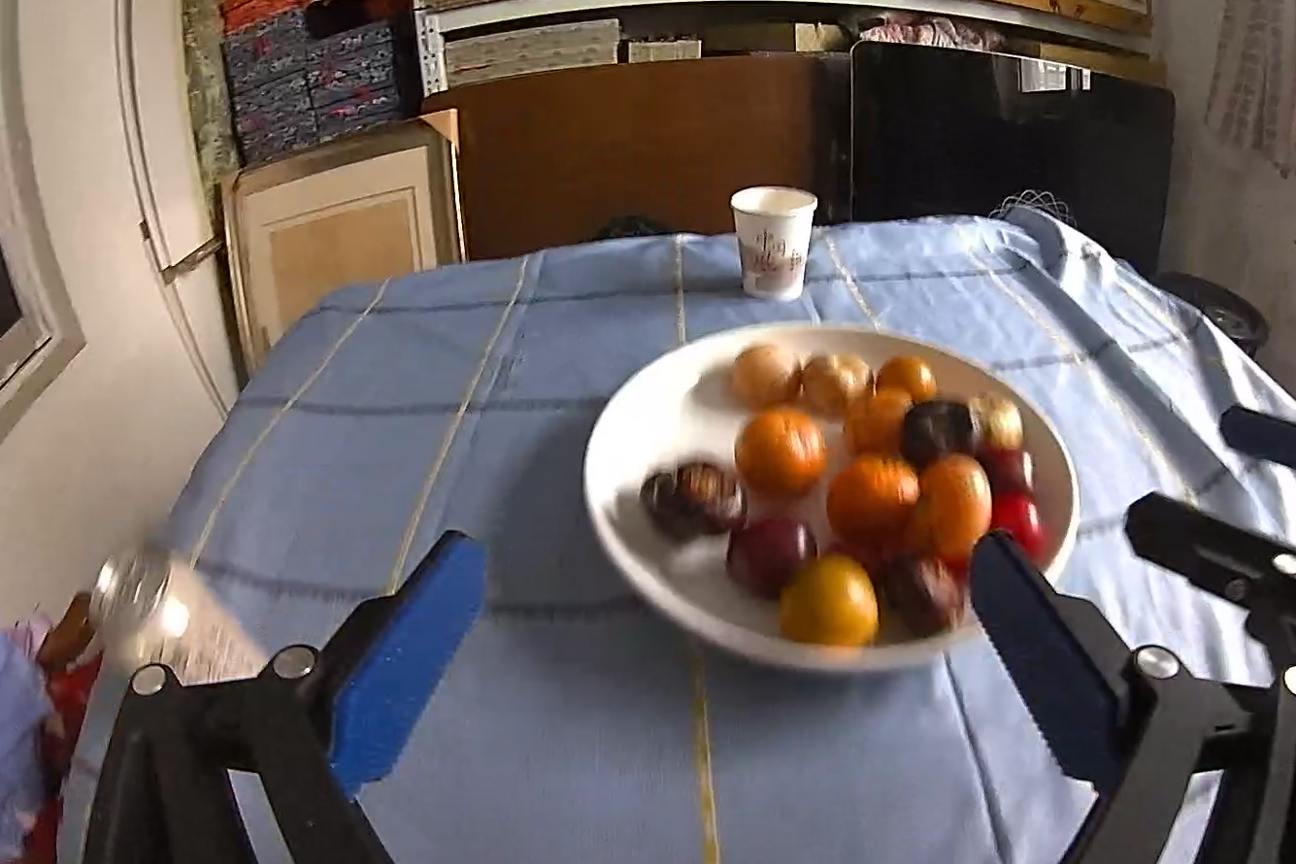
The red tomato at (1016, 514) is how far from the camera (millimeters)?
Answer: 246 mm or so.
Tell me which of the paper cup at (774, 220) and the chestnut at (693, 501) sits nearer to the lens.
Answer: The chestnut is closer.
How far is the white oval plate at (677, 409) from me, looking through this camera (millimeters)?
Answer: Approximately 362 mm.
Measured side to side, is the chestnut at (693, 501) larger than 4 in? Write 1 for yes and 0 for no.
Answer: 0
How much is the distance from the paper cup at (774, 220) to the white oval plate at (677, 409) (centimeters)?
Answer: roughly 19.5 cm
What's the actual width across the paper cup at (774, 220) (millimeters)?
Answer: 61 mm wide.
